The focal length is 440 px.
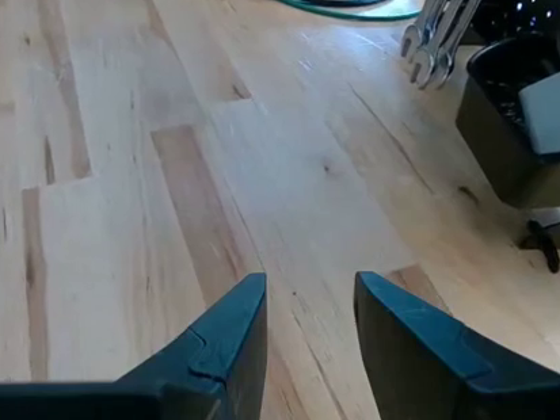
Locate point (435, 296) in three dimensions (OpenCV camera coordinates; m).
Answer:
(0.092, 0.051, 0.259)

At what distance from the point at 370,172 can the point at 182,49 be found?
0.672ft

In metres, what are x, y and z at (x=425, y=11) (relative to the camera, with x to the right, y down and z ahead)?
(0.104, -0.143, 0.318)

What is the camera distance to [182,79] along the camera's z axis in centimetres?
36.3

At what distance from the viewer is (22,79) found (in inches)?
13.37

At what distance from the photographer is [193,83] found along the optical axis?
361mm

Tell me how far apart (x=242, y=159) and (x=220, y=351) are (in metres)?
0.253

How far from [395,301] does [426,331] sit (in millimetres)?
14

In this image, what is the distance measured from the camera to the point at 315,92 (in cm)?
37.3

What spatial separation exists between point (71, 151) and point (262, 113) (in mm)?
143

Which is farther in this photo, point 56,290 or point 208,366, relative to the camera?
point 56,290

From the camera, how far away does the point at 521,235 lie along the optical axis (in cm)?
29.8

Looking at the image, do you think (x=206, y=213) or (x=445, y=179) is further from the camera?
(x=445, y=179)

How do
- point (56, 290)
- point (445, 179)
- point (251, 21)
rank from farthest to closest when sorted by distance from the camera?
1. point (251, 21)
2. point (445, 179)
3. point (56, 290)

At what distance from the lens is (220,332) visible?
0.072 m

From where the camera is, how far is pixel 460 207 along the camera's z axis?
1.008 ft

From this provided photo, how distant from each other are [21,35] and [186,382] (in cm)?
42.1

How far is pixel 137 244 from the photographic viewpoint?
256 mm

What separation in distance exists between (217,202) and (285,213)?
44 mm

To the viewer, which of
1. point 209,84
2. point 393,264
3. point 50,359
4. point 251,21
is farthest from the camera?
point 251,21

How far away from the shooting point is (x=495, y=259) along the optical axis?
0.282 metres

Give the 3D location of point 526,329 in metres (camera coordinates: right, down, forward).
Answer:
(0.142, 0.069, 0.252)

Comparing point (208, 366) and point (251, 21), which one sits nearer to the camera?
point (208, 366)
